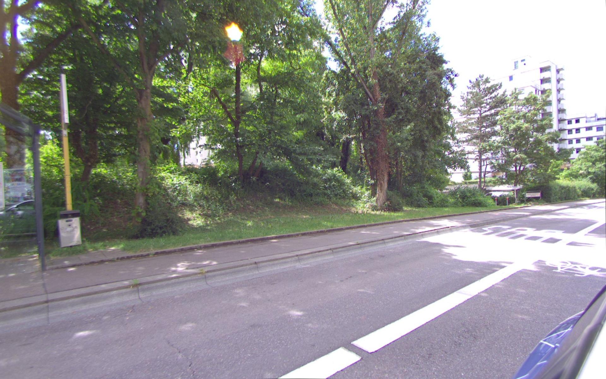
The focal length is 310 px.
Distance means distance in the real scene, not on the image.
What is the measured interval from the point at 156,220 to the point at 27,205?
3544 mm

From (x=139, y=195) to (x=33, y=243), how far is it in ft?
9.09

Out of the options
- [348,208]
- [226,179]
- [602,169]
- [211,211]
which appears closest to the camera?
[211,211]

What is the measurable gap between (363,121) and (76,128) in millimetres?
13513

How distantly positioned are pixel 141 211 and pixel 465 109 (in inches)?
1286

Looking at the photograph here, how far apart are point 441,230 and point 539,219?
283 inches

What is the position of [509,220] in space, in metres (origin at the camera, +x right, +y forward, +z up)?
(9.29, 13.83, -1.49)

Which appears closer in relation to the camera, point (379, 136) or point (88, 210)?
point (88, 210)

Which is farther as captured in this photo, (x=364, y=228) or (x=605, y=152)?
(x=605, y=152)

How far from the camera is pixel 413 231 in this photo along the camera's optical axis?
31.0ft

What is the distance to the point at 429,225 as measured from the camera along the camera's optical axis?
10.7m

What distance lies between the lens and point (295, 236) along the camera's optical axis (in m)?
8.68

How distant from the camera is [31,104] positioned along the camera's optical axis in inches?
400

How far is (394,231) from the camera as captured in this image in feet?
31.1

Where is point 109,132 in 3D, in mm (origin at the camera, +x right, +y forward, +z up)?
(-6732, 11135, 1838)

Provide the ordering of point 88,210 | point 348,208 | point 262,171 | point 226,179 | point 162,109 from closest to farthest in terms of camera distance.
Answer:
point 88,210
point 162,109
point 226,179
point 348,208
point 262,171

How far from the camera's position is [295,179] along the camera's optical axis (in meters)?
17.2

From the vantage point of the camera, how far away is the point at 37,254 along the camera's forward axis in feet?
20.5

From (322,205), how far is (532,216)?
1032cm

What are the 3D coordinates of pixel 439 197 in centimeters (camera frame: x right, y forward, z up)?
(1091, 2433, -90)

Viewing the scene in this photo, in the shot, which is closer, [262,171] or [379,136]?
[379,136]

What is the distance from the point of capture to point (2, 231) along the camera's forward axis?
7643 mm

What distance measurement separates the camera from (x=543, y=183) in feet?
93.4
